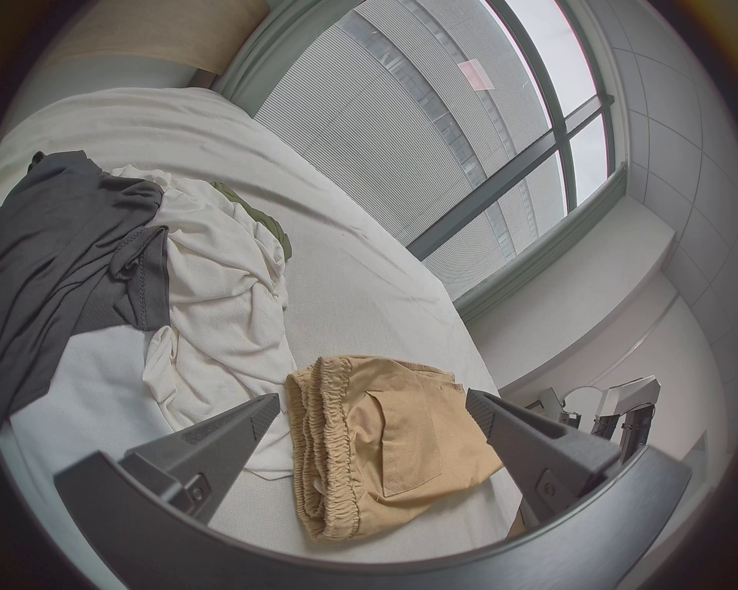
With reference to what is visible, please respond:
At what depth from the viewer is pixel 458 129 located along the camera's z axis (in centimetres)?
93.5

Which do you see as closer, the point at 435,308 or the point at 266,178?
the point at 266,178

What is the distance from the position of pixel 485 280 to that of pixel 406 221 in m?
0.942

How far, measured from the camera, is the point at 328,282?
35.2 cm

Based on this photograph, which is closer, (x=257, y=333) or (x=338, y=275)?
(x=257, y=333)

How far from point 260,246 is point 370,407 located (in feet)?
0.711

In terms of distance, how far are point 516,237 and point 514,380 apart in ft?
4.252

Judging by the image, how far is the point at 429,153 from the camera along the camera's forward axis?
40.70 inches

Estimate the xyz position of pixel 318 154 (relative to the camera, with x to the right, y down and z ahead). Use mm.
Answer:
(-276, -773, 929)

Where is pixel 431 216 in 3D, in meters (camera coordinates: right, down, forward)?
(0.462, -0.580, 1.370)

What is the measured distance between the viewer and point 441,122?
903 millimetres

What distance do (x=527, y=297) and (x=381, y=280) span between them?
1.923m

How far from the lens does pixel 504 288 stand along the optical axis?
169.2 cm

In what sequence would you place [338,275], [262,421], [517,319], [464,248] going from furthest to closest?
1. [517,319]
2. [464,248]
3. [338,275]
4. [262,421]

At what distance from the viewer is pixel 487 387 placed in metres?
0.801

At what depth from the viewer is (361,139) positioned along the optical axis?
924mm

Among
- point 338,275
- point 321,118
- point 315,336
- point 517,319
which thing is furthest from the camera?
point 517,319

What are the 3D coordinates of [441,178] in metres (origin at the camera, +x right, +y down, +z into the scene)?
(0.488, -0.782, 1.166)

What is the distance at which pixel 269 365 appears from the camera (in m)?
0.161

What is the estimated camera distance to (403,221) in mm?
1352

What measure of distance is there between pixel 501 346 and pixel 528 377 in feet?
1.430

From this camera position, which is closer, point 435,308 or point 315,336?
point 315,336

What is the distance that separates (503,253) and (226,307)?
6.480 feet
